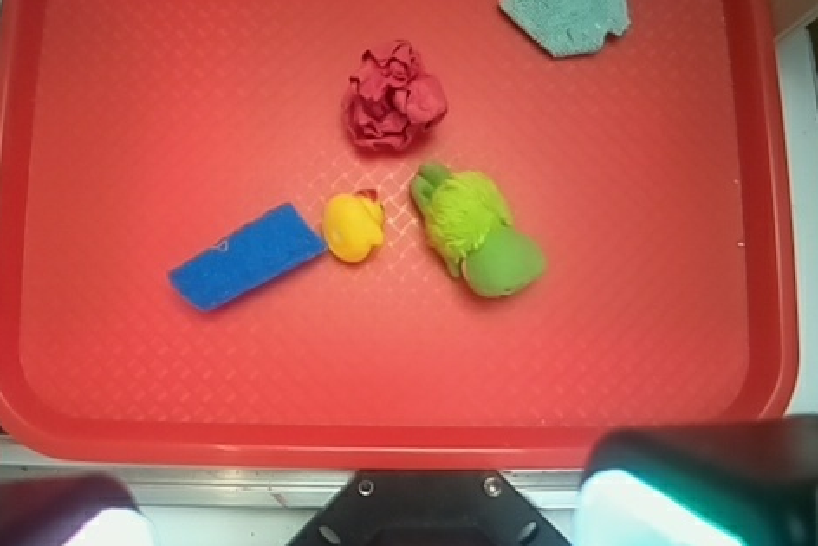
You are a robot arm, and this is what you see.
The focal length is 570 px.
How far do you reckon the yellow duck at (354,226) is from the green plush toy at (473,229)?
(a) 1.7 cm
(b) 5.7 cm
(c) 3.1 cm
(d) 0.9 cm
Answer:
(b)
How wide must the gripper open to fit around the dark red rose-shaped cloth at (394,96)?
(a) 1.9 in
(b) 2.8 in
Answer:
(a)
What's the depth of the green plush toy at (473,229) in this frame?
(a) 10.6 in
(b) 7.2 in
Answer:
(a)
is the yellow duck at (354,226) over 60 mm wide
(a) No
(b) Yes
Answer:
(a)
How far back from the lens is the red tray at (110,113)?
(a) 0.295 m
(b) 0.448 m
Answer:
(a)
